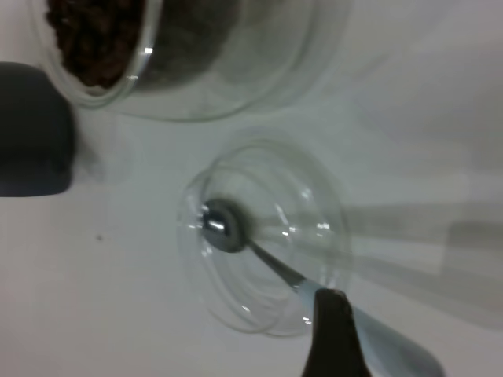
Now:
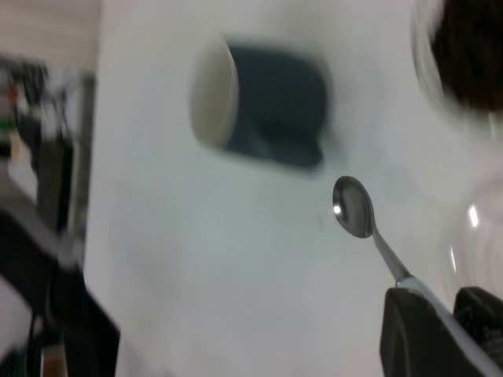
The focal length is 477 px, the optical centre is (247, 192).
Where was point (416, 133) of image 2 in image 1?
[148, 122]
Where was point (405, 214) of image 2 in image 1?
[163, 212]
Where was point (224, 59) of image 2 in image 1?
out of view
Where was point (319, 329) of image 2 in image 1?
[133, 360]
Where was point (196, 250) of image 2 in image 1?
[16, 304]
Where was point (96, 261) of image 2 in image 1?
out of view
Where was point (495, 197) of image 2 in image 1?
[224, 173]
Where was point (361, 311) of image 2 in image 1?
[159, 330]
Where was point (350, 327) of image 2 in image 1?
[155, 350]
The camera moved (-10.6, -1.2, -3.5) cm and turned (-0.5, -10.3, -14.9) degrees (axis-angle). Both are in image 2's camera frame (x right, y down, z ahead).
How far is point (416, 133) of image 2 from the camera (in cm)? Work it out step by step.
Same point in image 1: (148, 122)
Lens distortion: small
Corrected for the turn = (148, 122) rotated by (0.5, 10.3, 14.9) degrees = (255, 107)
Disparity in x = 255 - 416 = -161 px
Pixels from centre = 255 - 247 = 8 px
Depth = (focal length · move right - pixels from centre · move ahead) / disparity = (477 · (-10.6) - 8 · (-3.5)) / (-161) = (-5056.2 - (-28)) / (-161) = -5028.2 / (-161) = 31.2 cm
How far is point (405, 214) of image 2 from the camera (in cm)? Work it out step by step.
Same point in image 1: (163, 212)
Lens distortion: small
Corrected for the turn = (163, 212) rotated by (0.5, 10.3, 14.9) degrees = (247, 197)
Disparity in x = 247 - 405 = -158 px
Pixels from centre = 247 - 247 = 0 px
Depth = (focal length · move right - pixels from centre · move ahead) / disparity = (477 · (-10.6) - 0 · (-3.5)) / (-158) = (-5056.2 - 0) / (-158) = -5056.2 / (-158) = 32.0 cm
